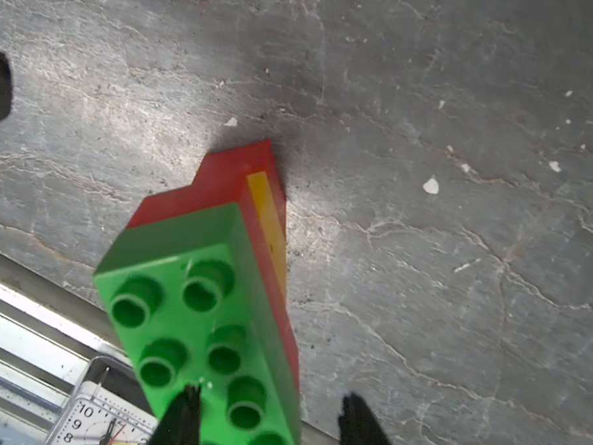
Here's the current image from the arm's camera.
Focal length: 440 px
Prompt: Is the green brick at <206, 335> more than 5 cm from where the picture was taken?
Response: Yes.

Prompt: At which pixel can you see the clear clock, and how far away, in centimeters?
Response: I can't answer that: there isn't a clear clock in the photo.

